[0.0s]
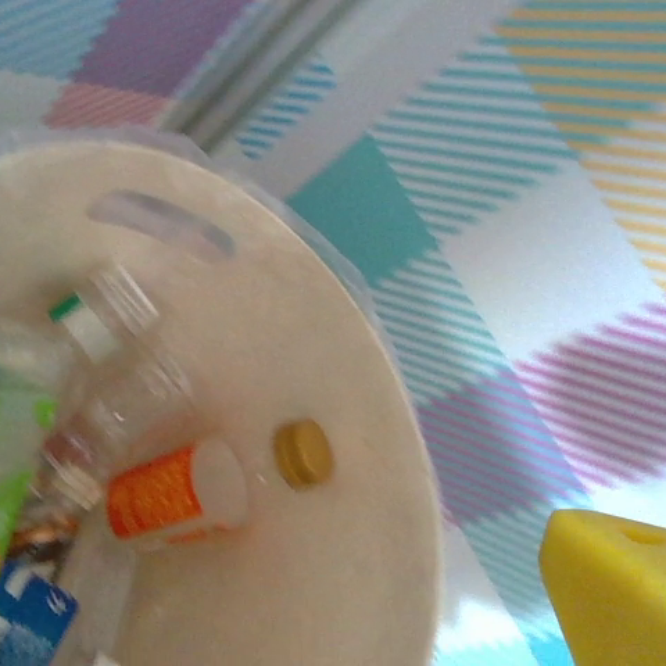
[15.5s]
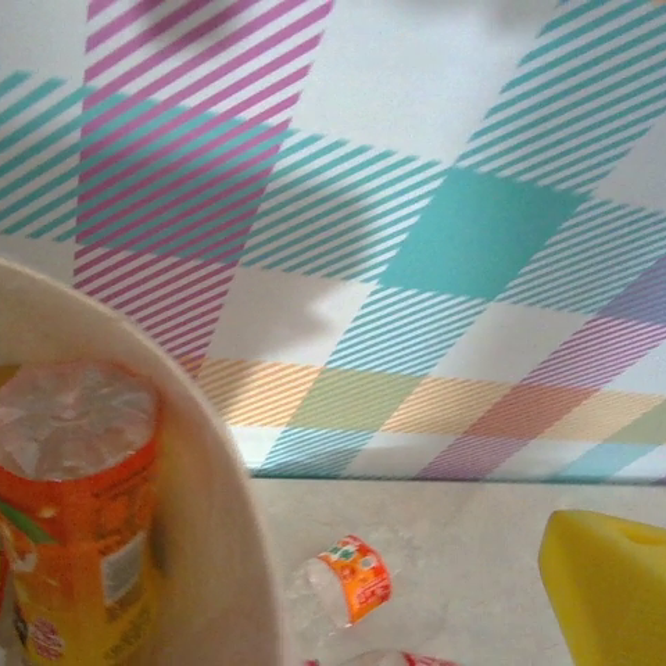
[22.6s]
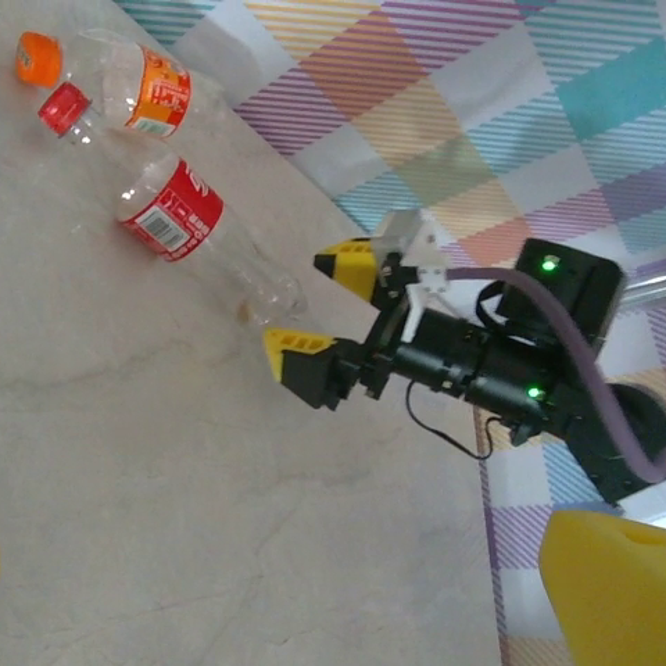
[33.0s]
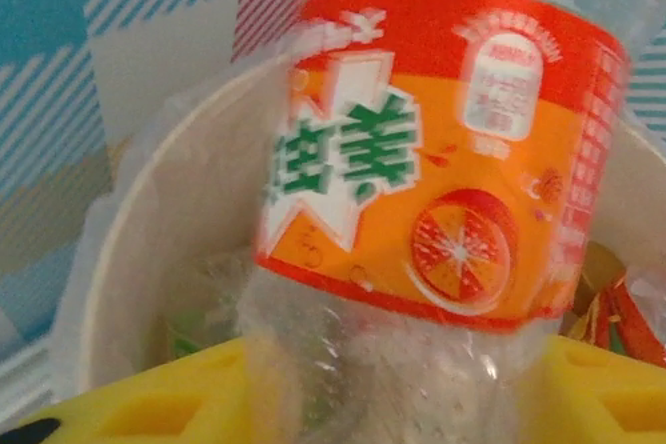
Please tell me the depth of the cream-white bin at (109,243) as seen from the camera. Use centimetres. 14.7 centimeters.
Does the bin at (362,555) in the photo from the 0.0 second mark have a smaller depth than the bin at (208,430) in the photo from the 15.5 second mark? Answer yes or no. No.
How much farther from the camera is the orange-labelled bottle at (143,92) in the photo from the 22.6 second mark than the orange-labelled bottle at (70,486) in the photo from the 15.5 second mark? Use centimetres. 21.1 centimeters.
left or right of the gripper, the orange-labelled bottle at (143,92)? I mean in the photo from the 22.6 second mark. Left.
